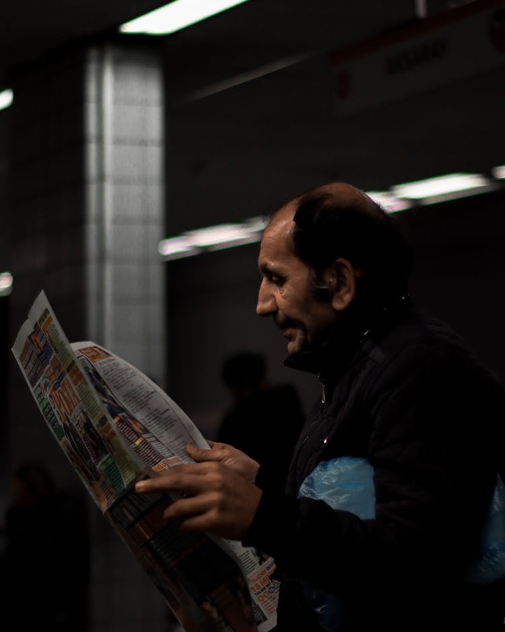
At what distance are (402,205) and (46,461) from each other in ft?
20.7

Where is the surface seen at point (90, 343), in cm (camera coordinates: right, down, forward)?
(-25, 4, 165)

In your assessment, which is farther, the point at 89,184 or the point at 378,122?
the point at 378,122

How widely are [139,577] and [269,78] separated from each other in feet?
10.8

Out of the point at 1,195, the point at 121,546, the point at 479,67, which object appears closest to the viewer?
the point at 479,67

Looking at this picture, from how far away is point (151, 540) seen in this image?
4.65 feet

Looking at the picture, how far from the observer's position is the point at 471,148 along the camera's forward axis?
880 centimetres

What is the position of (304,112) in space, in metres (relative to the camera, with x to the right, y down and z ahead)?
(0.37, -1.47, 7.70)

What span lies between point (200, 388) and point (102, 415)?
531 inches

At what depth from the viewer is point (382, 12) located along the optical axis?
5832 millimetres

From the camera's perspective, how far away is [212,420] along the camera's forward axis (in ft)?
46.6

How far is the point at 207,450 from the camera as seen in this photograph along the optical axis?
1551mm

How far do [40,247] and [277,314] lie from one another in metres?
4.92

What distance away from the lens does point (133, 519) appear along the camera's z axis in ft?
4.60

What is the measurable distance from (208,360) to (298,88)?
7889 millimetres

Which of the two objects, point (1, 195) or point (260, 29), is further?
point (1, 195)

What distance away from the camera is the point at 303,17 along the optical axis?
19.4 feet

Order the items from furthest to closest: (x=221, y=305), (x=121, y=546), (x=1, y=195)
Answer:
(x=221, y=305) → (x=1, y=195) → (x=121, y=546)

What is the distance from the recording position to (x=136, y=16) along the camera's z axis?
5.67 m

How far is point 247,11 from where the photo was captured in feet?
18.7

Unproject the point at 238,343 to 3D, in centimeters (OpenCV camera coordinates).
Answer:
(-20, 38, 1434)

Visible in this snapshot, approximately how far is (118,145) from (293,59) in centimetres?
137
